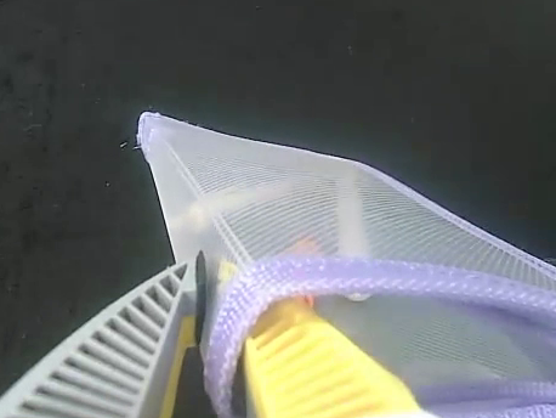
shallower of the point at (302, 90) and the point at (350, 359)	the point at (350, 359)
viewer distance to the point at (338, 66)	33 centimeters
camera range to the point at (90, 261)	27 centimeters
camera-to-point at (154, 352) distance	10 centimeters
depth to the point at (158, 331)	10 centimeters
